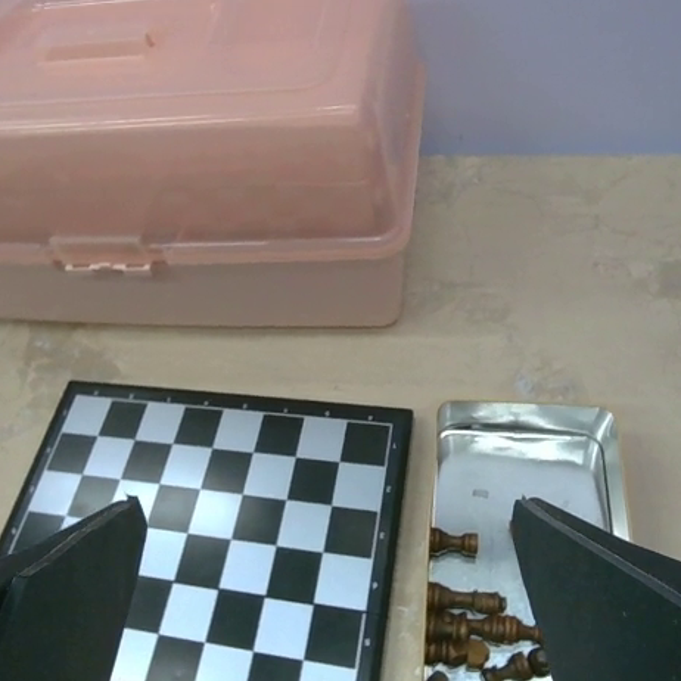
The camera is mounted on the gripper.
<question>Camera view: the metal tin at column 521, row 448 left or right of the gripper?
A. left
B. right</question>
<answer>B. right</answer>
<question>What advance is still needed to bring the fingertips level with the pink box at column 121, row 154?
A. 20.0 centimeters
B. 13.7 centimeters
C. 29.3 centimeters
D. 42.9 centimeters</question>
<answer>C. 29.3 centimeters</answer>
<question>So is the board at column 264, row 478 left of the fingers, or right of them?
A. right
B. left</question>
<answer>B. left</answer>
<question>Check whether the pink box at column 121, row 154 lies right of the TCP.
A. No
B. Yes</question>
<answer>A. No</answer>
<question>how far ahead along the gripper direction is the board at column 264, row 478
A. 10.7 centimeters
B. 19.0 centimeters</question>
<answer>B. 19.0 centimeters</answer>
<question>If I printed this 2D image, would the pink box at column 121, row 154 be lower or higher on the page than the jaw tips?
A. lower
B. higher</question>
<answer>B. higher</answer>
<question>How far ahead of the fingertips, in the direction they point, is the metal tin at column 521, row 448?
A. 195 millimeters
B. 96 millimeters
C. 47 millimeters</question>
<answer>A. 195 millimeters</answer>
